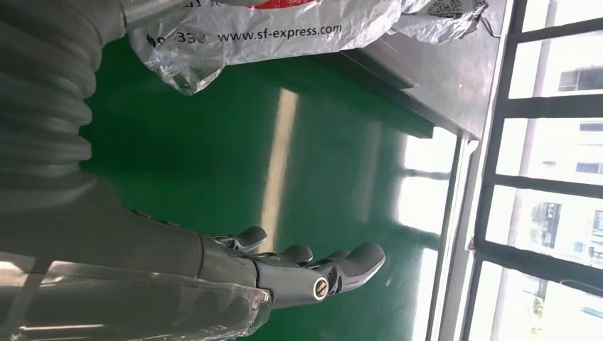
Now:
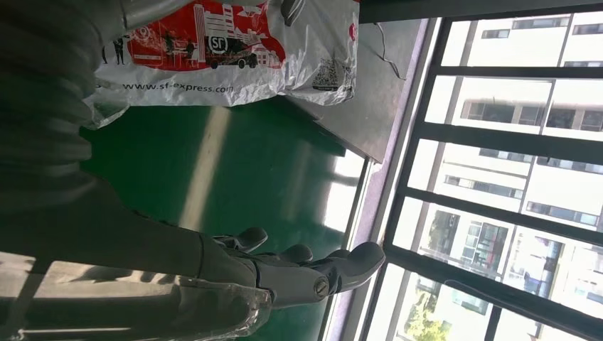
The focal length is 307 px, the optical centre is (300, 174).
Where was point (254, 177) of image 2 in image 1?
[344, 163]
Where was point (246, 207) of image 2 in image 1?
[338, 197]
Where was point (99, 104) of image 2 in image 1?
[194, 65]
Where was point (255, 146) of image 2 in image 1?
[343, 127]
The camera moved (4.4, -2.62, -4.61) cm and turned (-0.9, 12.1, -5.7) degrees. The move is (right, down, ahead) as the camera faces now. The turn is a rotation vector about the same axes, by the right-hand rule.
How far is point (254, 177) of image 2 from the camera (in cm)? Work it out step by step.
Same point in image 1: (344, 163)
Lens distortion: small
With the camera's turn undone = (344, 163) rotated by (0.9, -12.1, 5.7) degrees = (280, 159)
Shift in x = 280 − 254 = 26 px
Pixels from centre = 280 − 300 = -20 px
Depth = (focal length × move right − pixels from centre × move ahead) / shift = (307 × 4.4 − (-20) × (-4.61)) / 26 = (1350.8 − 92.2) / 26 = 1258.6 / 26 = 48.4 cm
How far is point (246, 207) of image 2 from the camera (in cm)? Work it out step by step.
Same point in image 1: (338, 197)
Lens distortion: small
With the camera's turn undone = (338, 197) rotated by (0.9, -12.1, 5.7) degrees = (271, 193)
Shift in x = 271 − 246 = 25 px
Pixels from centre = 271 − 300 = -29 px
Depth = (focal length × move right − pixels from centre × move ahead) / shift = (307 × 4.4 − (-29) × (-4.61)) / 25 = (1350.8 − 133.69) / 25 = 1217.11 / 25 = 48.7 cm
